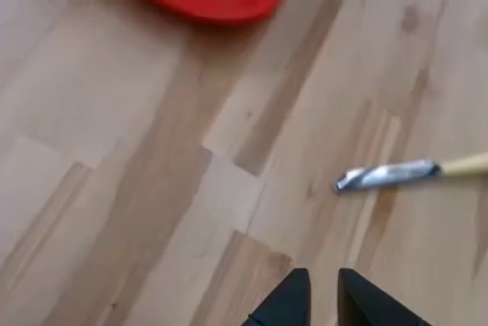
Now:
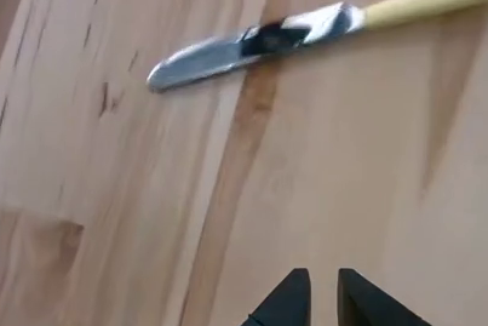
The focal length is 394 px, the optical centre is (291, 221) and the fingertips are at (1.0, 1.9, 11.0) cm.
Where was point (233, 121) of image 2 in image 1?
[371, 215]
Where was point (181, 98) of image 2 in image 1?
[346, 198]
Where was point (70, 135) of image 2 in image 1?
[291, 207]
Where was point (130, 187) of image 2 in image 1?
[316, 241]
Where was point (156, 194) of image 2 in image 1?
[329, 247]
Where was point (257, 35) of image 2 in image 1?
[386, 170]
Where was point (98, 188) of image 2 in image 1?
[301, 239]
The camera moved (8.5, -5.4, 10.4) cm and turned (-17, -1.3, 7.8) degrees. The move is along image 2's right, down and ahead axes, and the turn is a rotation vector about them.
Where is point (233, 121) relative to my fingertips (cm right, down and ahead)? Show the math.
Match in image 1: (371, 215)
Lens distortion: small
Without the rotation = (371, 215) rotated by (17, 1.3, -7.8) degrees = (375, 82)
Disparity in x = 375 − 233 = 142 px
Pixels from centre = 375 − 291 = 84 px
Depth = (focal length × move right − pixels from centre × move ahead) ÷ disparity = (394 × 8.5 − 84 × 10.4) ÷ 142 = (3349 − 873.6) ÷ 142 = 2475.4 ÷ 142 = 17.4 cm
Right of the camera = (x − centre x) × depth ÷ focal length = (233 − 291) × 17.4 ÷ 394 = -2.6 cm
Down from the camera = (y − centre y) × depth ÷ focal length = (121 − 221) × 17.4 ÷ 394 = -4.4 cm
From the fingertips = (right, down, depth) − fingertips = (-2.6, -4.4, 17.4) − (1.0, 1.9, 11.0) = (-3.6, -6.3, 6.4) cm
Between the fingers? no
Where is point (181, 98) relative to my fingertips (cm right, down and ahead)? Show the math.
Match in image 1: (346, 198)
Lens distortion: small
Without the rotation = (346, 198) rotated by (17, 1.3, -7.8) degrees = (347, 66)
Disparity in x = 347 − 181 = 166 px
Pixels from centre = 347 − 291 = 56 px
Depth = (focal length × move right − pixels from centre × move ahead) ÷ disparity = (394 × 8.5 − 56 × 10.4) ÷ 166 = (3349 − 582.4) ÷ 166 = 2766.6 ÷ 166 = 16.7 cm
Right of the camera = (x − centre x) × depth ÷ focal length = (181 − 291) × 16.7 ÷ 394 = -4.7 cm
Down from the camera = (y − centre y) × depth ÷ focal length = (98 − 221) × 16.7 ÷ 394 = -5.2 cm
From the fingertips = (right, down, depth) − fingertips = (-4.7, -5.2, 16.7) − (1.0, 1.9, 11.0) = (-5.7, -7.1, 5.7) cm
Between the fingers? no
